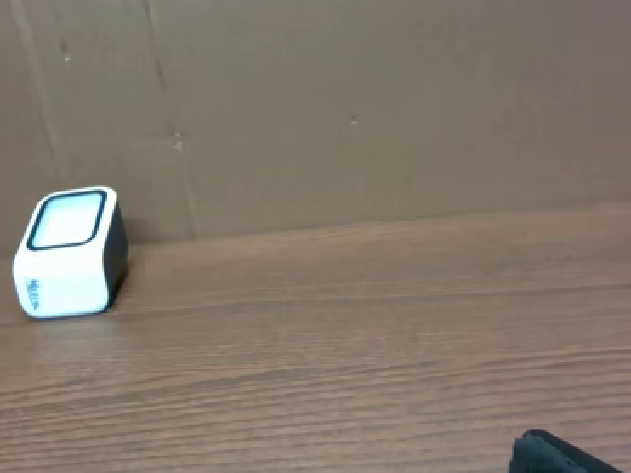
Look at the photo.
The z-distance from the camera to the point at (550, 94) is 57.5 cm.
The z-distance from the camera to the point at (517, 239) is 56.5 cm.
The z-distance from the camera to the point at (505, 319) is 44.3 cm.
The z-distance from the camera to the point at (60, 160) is 61.1 cm.
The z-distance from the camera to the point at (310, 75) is 57.0 cm.
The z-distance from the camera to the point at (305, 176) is 61.3 cm.
